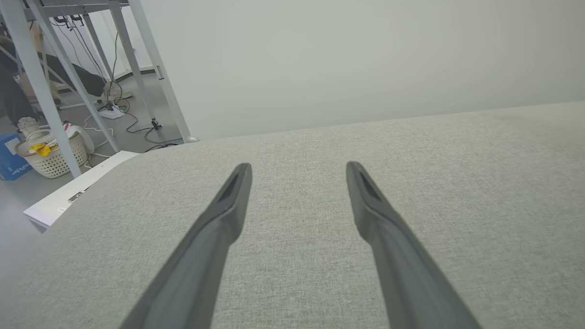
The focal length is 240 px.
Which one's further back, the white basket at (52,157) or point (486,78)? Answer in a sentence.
Between the white basket at (52,157) and point (486,78), the object deeper in the scene is the white basket at (52,157).
